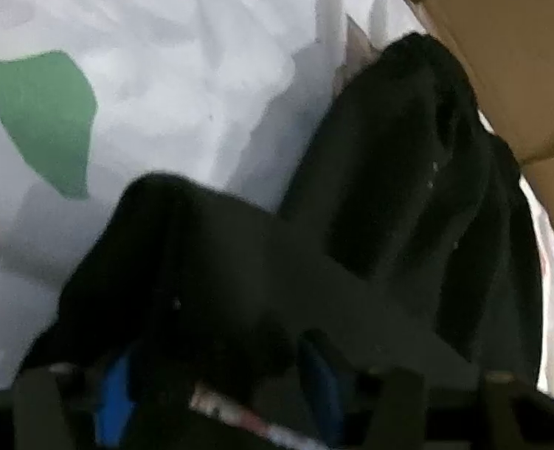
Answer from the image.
The estimated depth of pixel [63, 127] from the camera is 15.9 cm.
The camera sees pixel [480, 103] at a depth of 51.6 cm.
Between pixel [76, 189] and pixel [338, 79], the one that comes first in depth is pixel [76, 189].
The photo places pixel [525, 272] at a depth of 33.3 cm.
The depth of pixel [318, 99] is 26.4 cm.
The distance from the camera to pixel [549, 295] is 48.9 cm.
